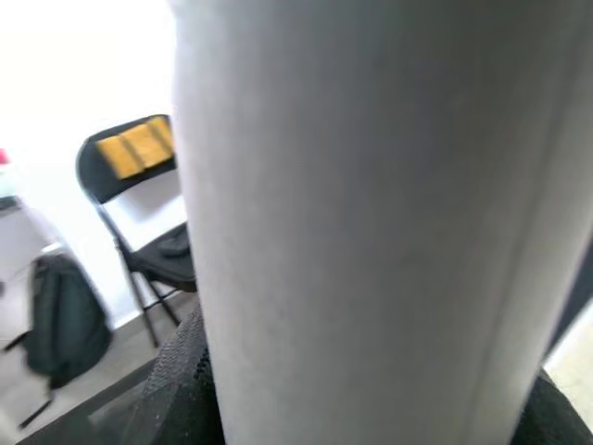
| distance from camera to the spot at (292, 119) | 42 millimeters |
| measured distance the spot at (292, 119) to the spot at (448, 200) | 21 millimeters |
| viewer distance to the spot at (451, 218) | 45 millimeters |
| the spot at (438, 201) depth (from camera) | 44 millimeters |
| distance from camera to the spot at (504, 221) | 46 millimeters |
